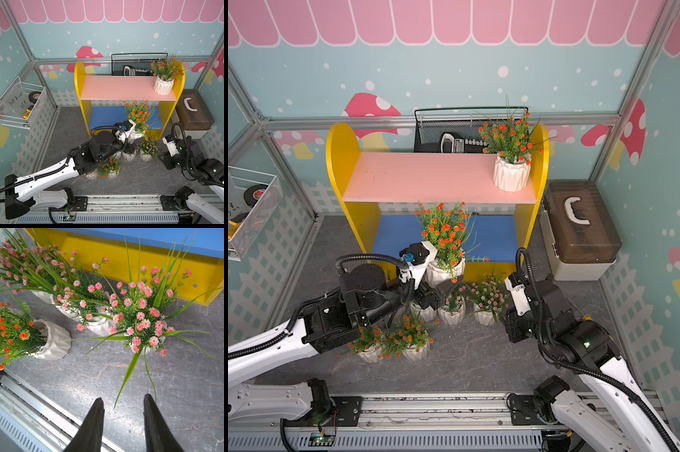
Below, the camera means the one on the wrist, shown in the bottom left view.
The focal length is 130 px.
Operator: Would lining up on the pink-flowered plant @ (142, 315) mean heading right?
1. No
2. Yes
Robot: 2. Yes
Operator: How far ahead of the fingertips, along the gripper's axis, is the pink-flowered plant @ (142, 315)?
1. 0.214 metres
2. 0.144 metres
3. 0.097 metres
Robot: 3. 0.097 metres
